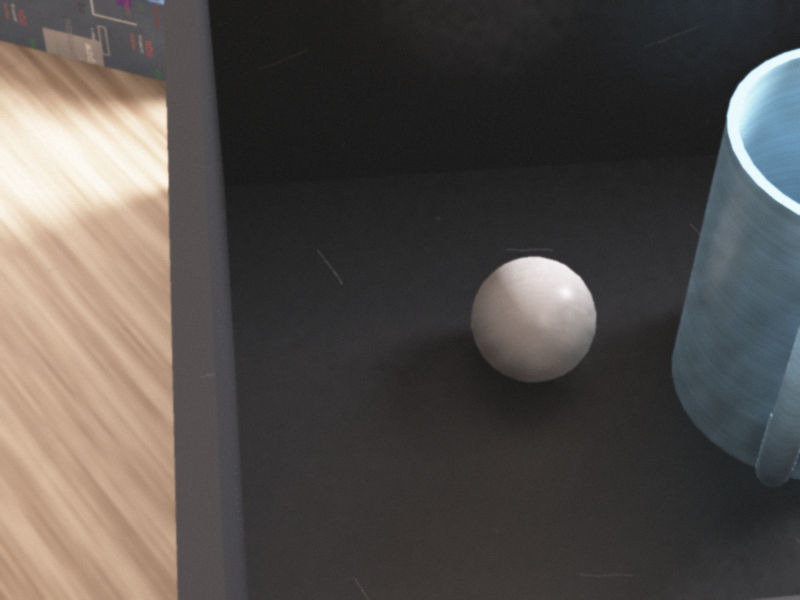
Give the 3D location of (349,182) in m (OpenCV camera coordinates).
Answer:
(-0.018, -0.043, 0.572)

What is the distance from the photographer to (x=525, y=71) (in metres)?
0.545

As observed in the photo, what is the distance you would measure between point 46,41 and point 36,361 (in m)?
0.160

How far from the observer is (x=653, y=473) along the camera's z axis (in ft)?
1.597

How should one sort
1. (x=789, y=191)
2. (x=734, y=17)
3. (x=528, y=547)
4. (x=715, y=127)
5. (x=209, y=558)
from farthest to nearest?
(x=715, y=127) > (x=734, y=17) > (x=789, y=191) > (x=528, y=547) > (x=209, y=558)

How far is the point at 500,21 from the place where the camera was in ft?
1.730

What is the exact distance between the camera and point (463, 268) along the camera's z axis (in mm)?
544

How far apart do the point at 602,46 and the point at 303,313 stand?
138 mm

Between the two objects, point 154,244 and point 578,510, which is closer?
point 578,510

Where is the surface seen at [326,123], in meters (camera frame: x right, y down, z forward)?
(-0.026, -0.062, 0.552)

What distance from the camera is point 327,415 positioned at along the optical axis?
50.0cm

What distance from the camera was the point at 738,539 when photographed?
471 mm

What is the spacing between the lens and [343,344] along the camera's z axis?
0.520 metres

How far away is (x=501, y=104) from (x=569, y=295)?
0.320 ft

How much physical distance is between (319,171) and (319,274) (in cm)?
4.7

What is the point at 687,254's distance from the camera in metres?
0.550

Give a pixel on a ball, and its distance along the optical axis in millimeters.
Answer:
(533,319), 482 millimeters

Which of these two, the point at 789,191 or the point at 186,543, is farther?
the point at 789,191
